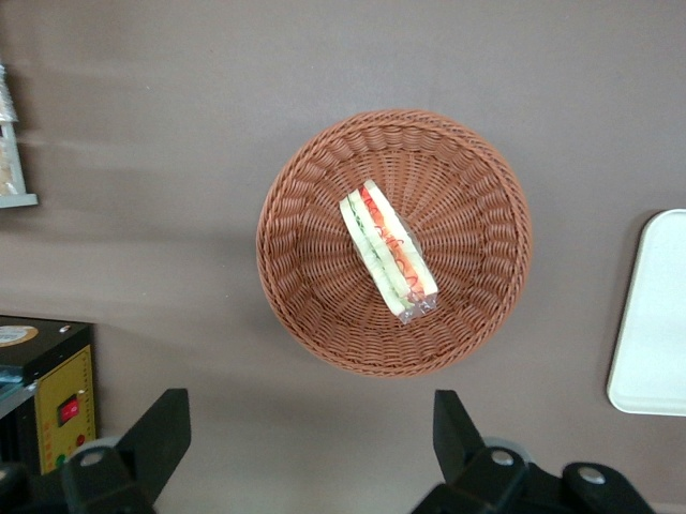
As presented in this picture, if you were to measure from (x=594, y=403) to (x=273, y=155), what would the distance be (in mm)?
518

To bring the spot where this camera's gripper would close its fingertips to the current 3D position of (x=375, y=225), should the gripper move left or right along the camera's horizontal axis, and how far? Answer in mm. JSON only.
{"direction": "right", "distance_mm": 42}

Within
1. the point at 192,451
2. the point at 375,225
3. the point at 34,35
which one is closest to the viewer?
the point at 375,225

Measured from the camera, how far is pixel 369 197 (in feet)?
1.451

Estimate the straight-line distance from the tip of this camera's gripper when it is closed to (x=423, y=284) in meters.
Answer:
0.238

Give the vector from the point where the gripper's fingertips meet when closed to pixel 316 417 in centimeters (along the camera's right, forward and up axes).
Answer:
(-2.7, 39.2, -15.4)

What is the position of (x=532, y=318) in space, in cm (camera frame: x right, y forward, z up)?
(23.3, 51.9, -7.0)

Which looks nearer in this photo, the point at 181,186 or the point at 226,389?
the point at 181,186

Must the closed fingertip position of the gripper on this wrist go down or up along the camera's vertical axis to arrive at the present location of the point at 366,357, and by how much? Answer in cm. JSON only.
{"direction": "down", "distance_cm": 5.8}

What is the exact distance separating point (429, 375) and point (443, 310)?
9.6cm

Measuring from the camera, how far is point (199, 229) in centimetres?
49.9

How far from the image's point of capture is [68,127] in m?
0.474

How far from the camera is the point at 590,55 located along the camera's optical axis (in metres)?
0.449

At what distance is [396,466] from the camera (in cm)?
57.1

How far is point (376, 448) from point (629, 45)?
56.7cm

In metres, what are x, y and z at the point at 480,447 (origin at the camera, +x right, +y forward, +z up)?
(0.037, 0.113, -0.050)

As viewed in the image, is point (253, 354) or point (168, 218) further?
point (253, 354)

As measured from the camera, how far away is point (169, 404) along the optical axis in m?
0.133

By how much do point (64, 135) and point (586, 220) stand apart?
2.026 feet

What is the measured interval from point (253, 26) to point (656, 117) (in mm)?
458

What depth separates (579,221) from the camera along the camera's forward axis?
19.33 inches

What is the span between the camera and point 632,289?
502 millimetres

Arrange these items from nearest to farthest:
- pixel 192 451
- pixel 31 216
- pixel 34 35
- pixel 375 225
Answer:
1. pixel 375 225
2. pixel 34 35
3. pixel 31 216
4. pixel 192 451

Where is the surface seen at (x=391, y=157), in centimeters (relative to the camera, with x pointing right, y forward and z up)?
(5.1, 46.4, 11.7)

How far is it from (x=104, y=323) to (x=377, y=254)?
1.215 ft

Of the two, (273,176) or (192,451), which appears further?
(192,451)

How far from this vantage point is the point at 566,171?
47.8cm
